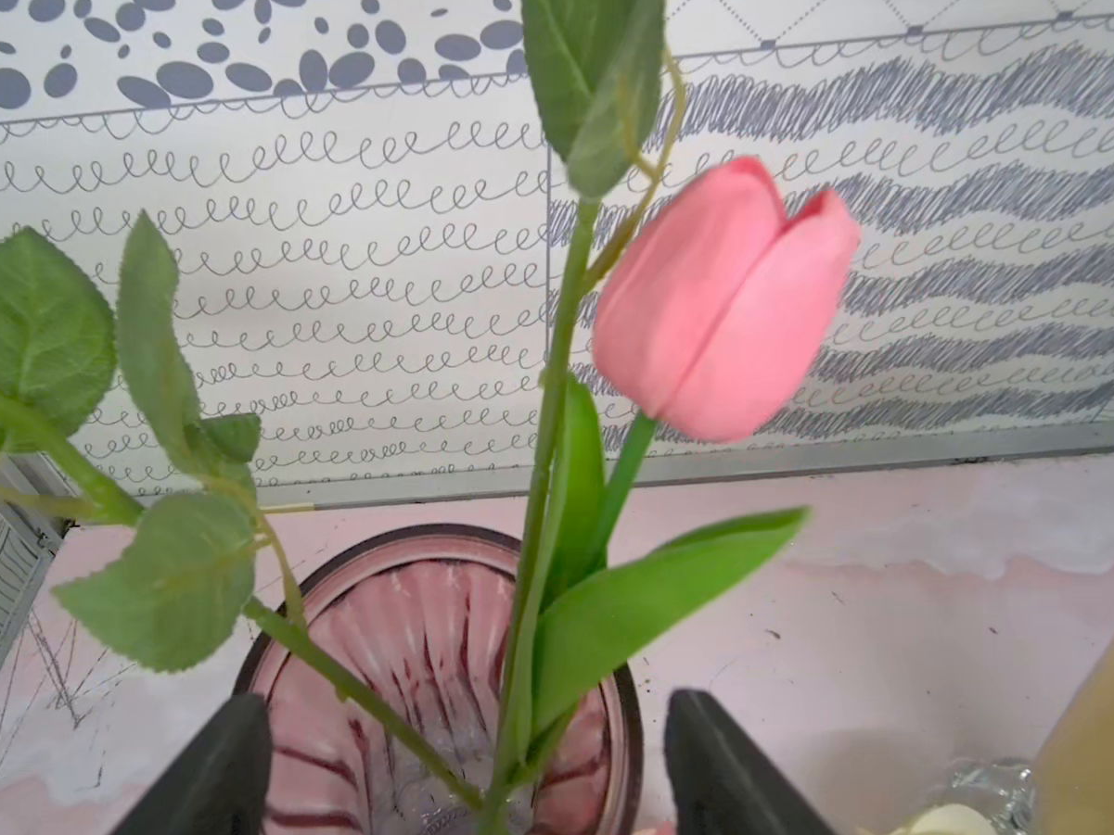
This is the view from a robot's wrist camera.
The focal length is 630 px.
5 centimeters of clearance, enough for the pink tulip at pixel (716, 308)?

yes

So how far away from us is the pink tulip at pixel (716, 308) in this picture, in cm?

9.4 centimeters

